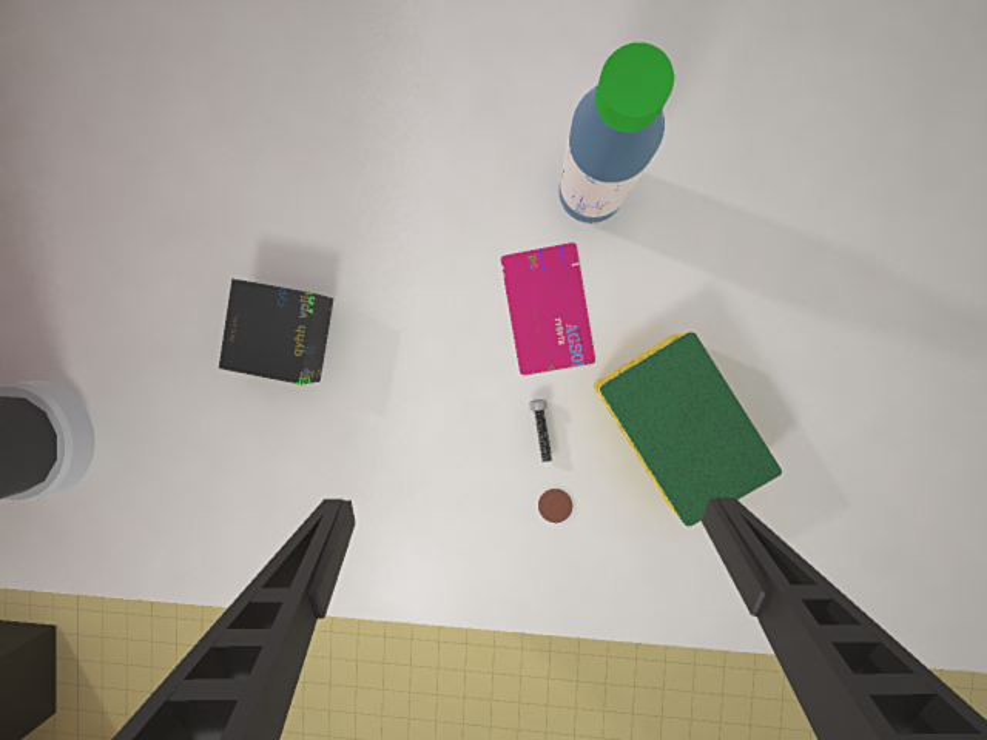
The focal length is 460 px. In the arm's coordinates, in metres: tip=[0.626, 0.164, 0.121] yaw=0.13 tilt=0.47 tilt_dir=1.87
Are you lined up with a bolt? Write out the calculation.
Bolt: at (542, 429)
Spot straight below the gripper: (527, 402)
Error right in the image ≈ 0.010 m
Error up in the image ≈ -0.017 m
Image right, in the arm's axes = (cos(yaw), sin(yaw)) = (cos(0.13), sin(0.13)) = (0.992, 0.130)
Image up, in the arm's axes = (-sin(yaw), cos(yaw)) = (-0.130, 0.992)
Move = error right × image right + error up × image up = 0.010 × (0.992, 0.130) + (-0.017) × (-0.130, 0.992) = (0.012, -0.016) m
Target = tip + move = (0.626, 0.164) + (0.012, -0.016) = (0.638, 0.148) m
Distance to move = √(0.012² + (-0.016)²) = 0.02000 m
Lined up (within 0.02 m)? 0.02000 ≥ 0.02, so no
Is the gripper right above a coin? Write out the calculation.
Coin: at (555, 506)
Spot straight below the gripper: (527, 402)
Error right in the image ≈ 0.021 m
Error up in the image ≈ -0.074 m
Image right, in the arm's axes = (cos(yaw), sin(yaw)) = (cos(0.13), sin(0.13)) = (0.992, 0.130)
Image up, in the arm's axes = (-sin(yaw), cos(yaw)) = (-0.130, 0.992)
Move = error right × image right + error up × image up = 0.021 × (0.992, 0.130) + (-0.074) × (-0.130, 0.992) = (0.030, -0.071) m
Target = tip + move = (0.626, 0.164) + (0.030, -0.071) = (0.656, 0.093) m
Distance to move = √(0.030² + (-0.071)²) = 0.077 m
Lined up (within 0.02 m)? 0.077 ≥ 0.02, so no
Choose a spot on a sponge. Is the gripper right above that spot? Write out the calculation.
Sponge: at (687, 426)
Spot straight below the gripper: (527, 402)
Error right in the image ≈ 0.100 m
Error up in the image ≈ -0.010 m
Image right, in the arm's axes = (cos(yaw), sin(yaw)) = (cos(0.13), sin(0.13)) = (0.992, 0.130)
Image up, in the arm's axes = (-sin(yaw), cos(yaw)) = (-0.130, 0.992)
Move = error right × image right + error up × image up = 0.100 × (0.992, 0.130) + (-0.010) × (-0.130, 0.992) = (0.101, 0.003) m
Target = tip + move = (0.626, 0.164) + (0.101, 0.003) = (0.727, 0.167) m
Distance to move = √(0.101² + 0.003²) = 0.101 m
Lined up (within 0.02 m)? 0.101 ≥ 0.02, so no
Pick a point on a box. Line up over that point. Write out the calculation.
Box: at (275, 332)
Spot straight below the gripper: (527, 402)
Error right in the image ≈ -0.168 m
Error up in the image ≈ 0.049 m
Image right, in the arm's axes = (cos(yaw), sin(yaw)) = (cos(0.13), sin(0.13)) = (0.992, 0.130)
Image up, in the arm's axes = (-sin(yaw), cos(yaw)) = (-0.130, 0.992)
Move = error right × image right + error up × image up = -0.168 × (0.992, 0.130) + 0.049 × (-0.130, 0.992) = (-0.173, 0.027) m
Target = tip + move = (0.626, 0.164) + (-0.173, 0.027) = (0.453, 0.191) m
Distance to move = √((-0.173)² + 0.027²) = 0.175 m
Lined up before moving (within 0.02 m)? 0.175 ≥ 0.02, so no
